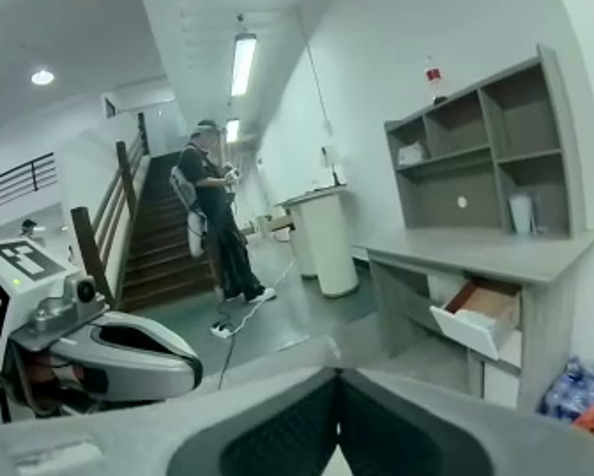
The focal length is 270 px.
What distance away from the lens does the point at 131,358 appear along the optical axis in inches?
6.38

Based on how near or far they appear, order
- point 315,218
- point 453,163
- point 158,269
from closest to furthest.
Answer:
1. point 453,163
2. point 315,218
3. point 158,269

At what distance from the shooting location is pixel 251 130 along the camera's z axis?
15.999 ft

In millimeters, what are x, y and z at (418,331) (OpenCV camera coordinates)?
(712, 571, 1440)

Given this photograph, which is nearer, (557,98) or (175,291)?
(557,98)

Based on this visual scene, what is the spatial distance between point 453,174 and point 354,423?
4.306 ft

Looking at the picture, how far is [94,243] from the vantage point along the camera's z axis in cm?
277.0

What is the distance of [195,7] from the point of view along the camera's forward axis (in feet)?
6.379

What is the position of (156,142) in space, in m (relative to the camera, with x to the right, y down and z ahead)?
(-3.278, -2.156, 5.764)

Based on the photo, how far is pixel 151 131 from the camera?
571.2 cm

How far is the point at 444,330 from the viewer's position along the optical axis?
2.283 ft

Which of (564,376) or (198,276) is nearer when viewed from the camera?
(564,376)

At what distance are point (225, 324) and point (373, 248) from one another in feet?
3.977

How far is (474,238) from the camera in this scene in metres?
0.880

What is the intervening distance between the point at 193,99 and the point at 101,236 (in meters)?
2.153

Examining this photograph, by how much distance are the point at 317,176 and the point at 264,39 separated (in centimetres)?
174.5

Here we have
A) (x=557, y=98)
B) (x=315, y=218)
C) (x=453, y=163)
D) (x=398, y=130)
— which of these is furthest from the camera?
(x=315, y=218)

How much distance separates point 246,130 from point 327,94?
3059mm

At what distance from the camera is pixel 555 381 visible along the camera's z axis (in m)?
0.632

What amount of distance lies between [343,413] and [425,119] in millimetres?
1246

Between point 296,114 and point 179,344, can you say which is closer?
point 179,344

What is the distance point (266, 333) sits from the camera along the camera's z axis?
1607 millimetres

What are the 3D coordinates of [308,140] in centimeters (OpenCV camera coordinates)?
(10.6, -104.8, 278.0)
